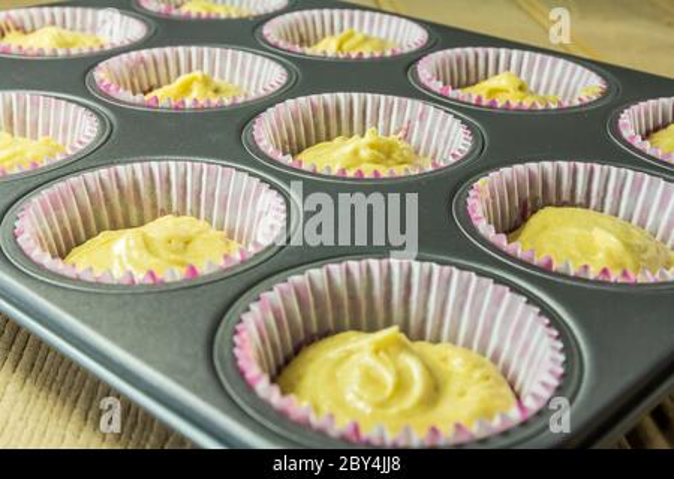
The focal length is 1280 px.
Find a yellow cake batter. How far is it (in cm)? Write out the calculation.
Position in the image: (397, 383)
Opposite edges: (283, 371), (514, 395)
Size in the image = √((514 - 283)² + (395 - 371)²) = 232 px
Real size ≈ 4.8 cm
Depth = focal length × real size / size in the image = 1280 × 4.8 / 232 = 26.5 cm
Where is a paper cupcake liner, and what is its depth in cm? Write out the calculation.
Position in the image: (420, 319)
Opposite edges: (237, 325), (560, 346)
Size in the image = √((560 - 237)² + (346 - 325)²) = 324 px
Real size ≈ 7.0 cm
Depth = focal length × real size / size in the image = 1280 × 7.0 / 324 = 27.7 cm
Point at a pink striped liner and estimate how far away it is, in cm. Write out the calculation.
Position in the image: (143, 205)
Opposite edges: (17, 223), (283, 202)
Size in the image = √((283 - 17)² + (223 - 202)²) = 267 px
Real size ≈ 6.9 cm
Depth = focal length × real size / size in the image = 1280 × 6.9 / 267 = 33.1 cm
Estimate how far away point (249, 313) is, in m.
0.267
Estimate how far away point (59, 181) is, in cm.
32.2
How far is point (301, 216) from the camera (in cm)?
30.3
